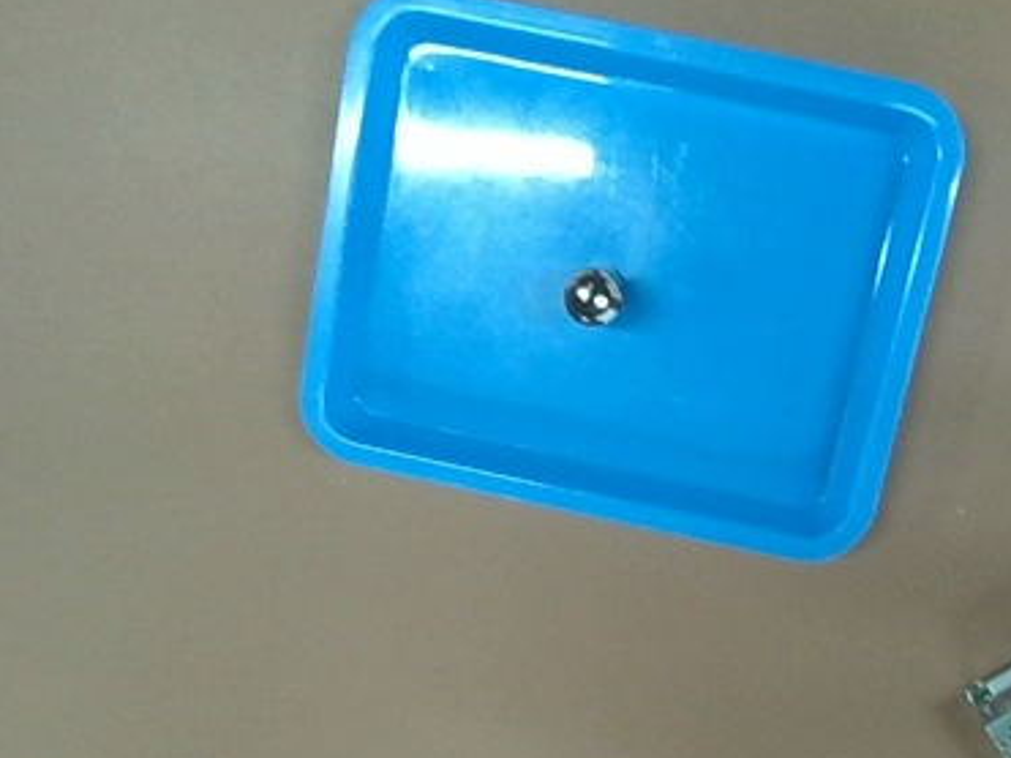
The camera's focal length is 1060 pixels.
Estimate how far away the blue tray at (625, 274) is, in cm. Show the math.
Real size ≈ 33.6 cm
Opposite edges: (327, 212), (919, 334)
Size in the image = √((919 − 327)² + (334 − 212)²) = 604 px
Distance from the camera = focal length × real size ÷ size in the image = 1060 × 33.6 ÷ 604 = 59.0 cm
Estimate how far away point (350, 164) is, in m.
0.582
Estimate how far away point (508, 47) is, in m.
0.578
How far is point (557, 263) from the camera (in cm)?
60.9
